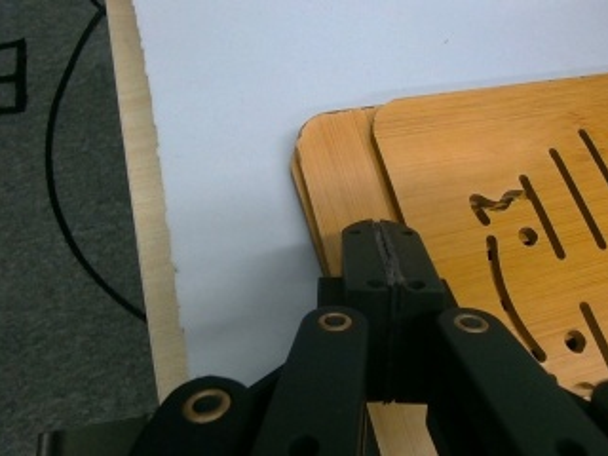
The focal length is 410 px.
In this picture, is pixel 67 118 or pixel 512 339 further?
pixel 67 118

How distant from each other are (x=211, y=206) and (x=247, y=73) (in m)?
0.055

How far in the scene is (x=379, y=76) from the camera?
155 mm

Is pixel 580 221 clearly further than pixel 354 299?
Yes

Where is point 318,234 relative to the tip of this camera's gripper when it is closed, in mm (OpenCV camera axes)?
(-15, -6, 10)

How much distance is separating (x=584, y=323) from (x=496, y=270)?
0.091 feet

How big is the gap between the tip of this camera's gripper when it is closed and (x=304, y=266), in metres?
0.024

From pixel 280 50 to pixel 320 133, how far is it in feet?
0.154

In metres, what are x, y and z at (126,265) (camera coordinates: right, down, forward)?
(-0.341, 0.072, 0.830)

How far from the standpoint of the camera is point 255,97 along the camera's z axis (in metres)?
0.149

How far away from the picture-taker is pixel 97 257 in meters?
0.834

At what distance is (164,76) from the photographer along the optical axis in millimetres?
151

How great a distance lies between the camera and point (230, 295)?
12.2 centimetres

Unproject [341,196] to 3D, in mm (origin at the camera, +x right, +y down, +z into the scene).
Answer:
(12, -10, 125)

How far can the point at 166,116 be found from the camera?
144 mm

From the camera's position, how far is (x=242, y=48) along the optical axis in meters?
0.157

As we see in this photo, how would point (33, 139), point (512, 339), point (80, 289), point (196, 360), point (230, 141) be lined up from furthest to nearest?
point (33, 139), point (80, 289), point (230, 141), point (196, 360), point (512, 339)

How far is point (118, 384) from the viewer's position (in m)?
0.752

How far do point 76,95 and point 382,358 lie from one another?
108.8 centimetres

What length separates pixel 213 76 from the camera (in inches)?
5.98

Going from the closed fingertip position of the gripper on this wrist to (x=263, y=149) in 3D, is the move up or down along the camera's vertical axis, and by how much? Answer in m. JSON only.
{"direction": "up", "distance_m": 0.034}

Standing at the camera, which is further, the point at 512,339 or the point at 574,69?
the point at 574,69

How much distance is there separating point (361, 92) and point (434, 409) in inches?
4.56

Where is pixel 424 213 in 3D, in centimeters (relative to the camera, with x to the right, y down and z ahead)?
(3.6, -0.4, 12.1)

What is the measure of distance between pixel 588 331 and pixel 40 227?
0.956 metres

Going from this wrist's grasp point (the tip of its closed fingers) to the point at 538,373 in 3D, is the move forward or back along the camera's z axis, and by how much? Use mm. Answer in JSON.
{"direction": "back", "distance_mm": 57}

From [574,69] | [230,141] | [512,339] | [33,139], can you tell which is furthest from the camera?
[33,139]
